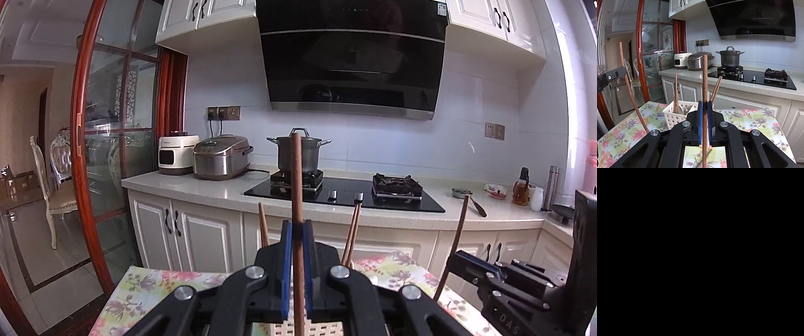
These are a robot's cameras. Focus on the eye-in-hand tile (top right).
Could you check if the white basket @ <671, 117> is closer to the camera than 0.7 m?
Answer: Yep
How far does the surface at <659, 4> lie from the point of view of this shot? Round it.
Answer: About 1.23 m
